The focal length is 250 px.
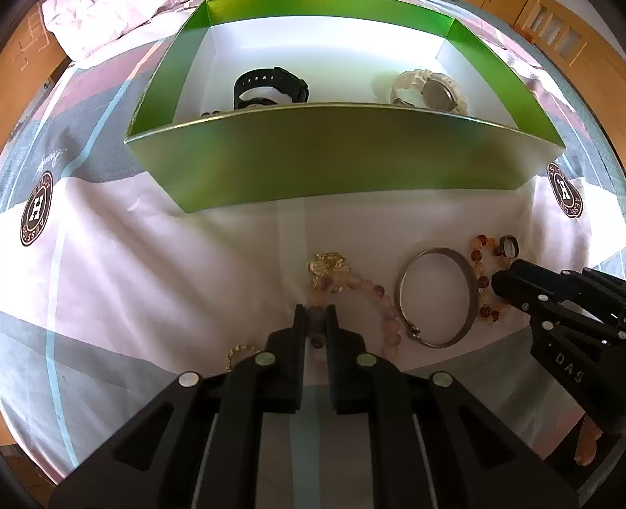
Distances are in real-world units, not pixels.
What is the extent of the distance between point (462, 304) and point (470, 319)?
1.1 centimetres

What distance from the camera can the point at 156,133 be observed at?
2.79 inches

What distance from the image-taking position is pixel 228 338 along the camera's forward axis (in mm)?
120

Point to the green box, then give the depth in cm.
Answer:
[338,155], 10.8 cm

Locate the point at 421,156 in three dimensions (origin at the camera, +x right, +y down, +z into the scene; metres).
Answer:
(0.058, -0.052, 0.114)

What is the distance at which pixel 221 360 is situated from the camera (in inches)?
4.58

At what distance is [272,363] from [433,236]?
0.403 feet

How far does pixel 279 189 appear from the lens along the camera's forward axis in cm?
13.3

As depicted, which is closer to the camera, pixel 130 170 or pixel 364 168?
pixel 364 168

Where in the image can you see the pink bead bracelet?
(378, 303)

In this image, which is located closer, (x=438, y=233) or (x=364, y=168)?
(x=364, y=168)

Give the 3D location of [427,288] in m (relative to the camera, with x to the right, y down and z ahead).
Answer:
(0.068, 0.020, 0.135)

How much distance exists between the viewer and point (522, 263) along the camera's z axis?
0.124 m

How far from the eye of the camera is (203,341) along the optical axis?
0.118 metres

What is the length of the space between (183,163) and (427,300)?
0.482ft

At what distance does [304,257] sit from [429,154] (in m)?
0.089

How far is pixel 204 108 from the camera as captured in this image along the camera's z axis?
0.528ft

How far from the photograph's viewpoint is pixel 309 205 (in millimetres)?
143

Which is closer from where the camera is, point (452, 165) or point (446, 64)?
point (452, 165)
